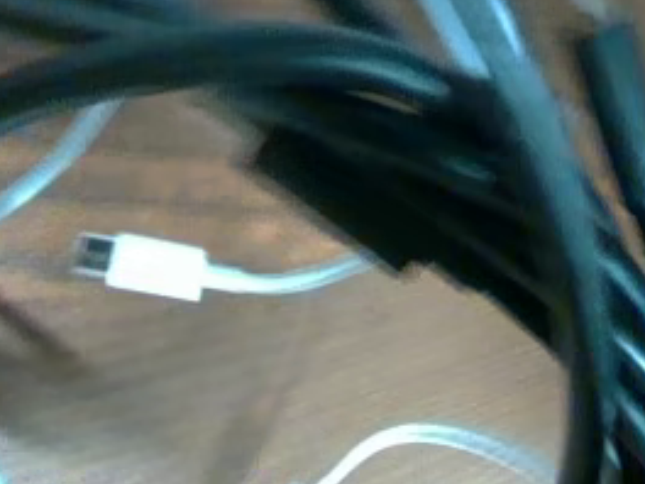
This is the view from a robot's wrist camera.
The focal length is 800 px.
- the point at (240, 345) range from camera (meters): 0.239
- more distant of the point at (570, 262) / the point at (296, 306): point at (296, 306)
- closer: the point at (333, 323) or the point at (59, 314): point at (59, 314)
